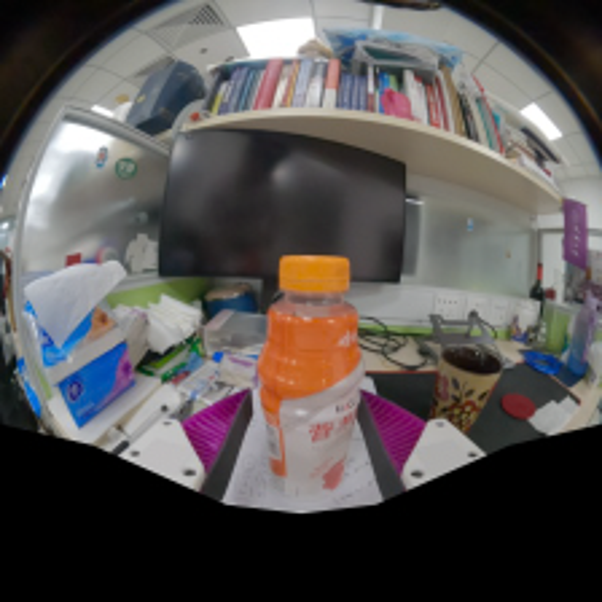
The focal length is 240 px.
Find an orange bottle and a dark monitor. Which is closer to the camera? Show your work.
Orange bottle: pixel (310, 369), depth ≈ 11.7 cm
Dark monitor: pixel (237, 202), depth ≈ 43.9 cm
Depths: 11.7 < 43.9
Answer: orange bottle
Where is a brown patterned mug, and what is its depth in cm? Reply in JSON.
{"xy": [466, 377], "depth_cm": 18.9}
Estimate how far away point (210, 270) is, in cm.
45.8
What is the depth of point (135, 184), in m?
0.317
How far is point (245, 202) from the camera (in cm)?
44.2
